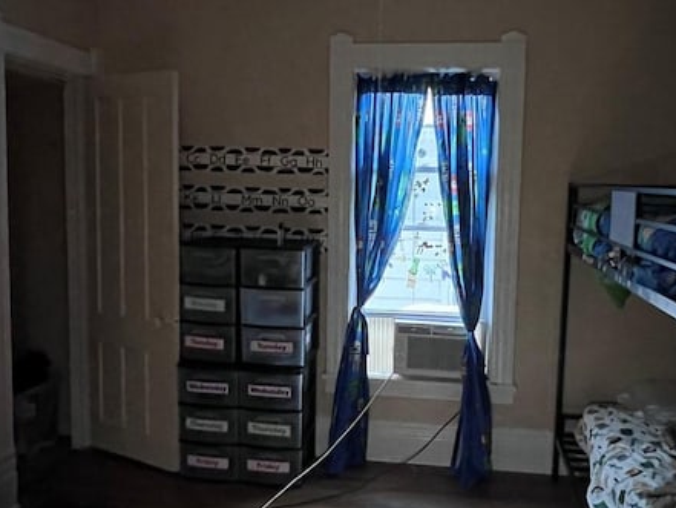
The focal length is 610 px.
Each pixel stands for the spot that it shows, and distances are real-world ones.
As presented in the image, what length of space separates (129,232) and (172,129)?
1.90 ft

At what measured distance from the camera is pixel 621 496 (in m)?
1.92

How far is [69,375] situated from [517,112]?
9.07 feet

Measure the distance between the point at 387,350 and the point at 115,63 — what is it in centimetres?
210

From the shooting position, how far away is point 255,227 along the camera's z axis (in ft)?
10.6

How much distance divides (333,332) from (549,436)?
48.6 inches

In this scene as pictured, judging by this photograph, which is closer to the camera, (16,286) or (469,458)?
(469,458)

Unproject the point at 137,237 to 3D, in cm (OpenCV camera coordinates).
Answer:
(-99, -8, 309)

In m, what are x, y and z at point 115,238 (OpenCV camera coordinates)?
(-1.12, -0.08, 3.17)

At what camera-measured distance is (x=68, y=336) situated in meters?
3.47

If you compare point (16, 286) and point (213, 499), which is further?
point (16, 286)

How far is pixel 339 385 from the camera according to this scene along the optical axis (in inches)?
124

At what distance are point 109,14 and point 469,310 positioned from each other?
7.98ft

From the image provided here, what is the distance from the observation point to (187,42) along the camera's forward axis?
3.22 metres

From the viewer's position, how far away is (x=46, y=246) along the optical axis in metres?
3.45

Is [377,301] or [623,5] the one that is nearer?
[623,5]

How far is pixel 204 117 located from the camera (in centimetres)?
324

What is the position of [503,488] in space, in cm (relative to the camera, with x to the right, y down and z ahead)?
(81, 115, 296)

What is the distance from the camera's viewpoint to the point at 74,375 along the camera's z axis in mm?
3444

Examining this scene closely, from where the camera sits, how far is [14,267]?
138 inches

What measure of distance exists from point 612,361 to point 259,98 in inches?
88.2
